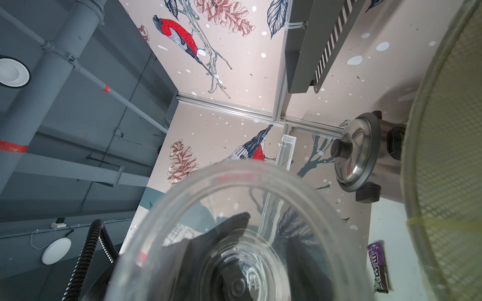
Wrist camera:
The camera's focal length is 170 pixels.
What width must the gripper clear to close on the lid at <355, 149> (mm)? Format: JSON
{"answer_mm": 112}

